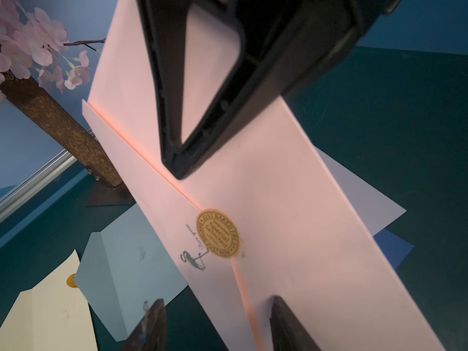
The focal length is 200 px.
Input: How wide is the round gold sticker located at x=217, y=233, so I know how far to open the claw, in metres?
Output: 0.03 m
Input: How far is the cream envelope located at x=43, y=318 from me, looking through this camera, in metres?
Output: 0.35 m
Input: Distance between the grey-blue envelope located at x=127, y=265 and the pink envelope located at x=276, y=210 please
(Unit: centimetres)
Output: 35 cm
